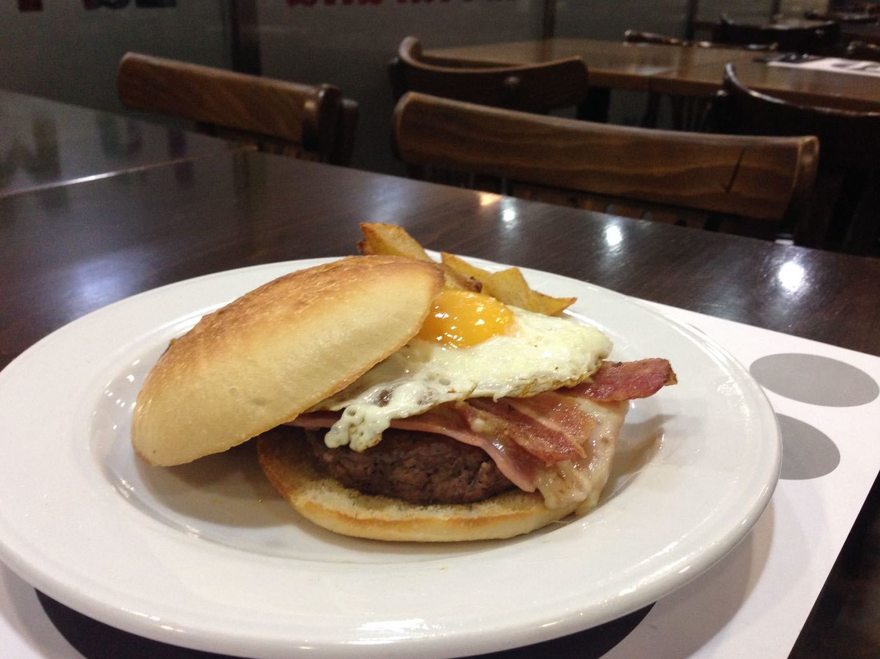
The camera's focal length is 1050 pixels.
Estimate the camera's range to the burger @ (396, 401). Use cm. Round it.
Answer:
34 cm.
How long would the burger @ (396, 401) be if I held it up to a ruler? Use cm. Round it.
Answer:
16 cm.
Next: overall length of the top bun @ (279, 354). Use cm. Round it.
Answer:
11 cm.
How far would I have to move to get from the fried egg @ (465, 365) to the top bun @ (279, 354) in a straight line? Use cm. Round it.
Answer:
6 cm.
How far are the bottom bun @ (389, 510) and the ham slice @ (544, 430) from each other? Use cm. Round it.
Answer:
6 cm.
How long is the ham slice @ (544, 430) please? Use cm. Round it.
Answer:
13 cm.
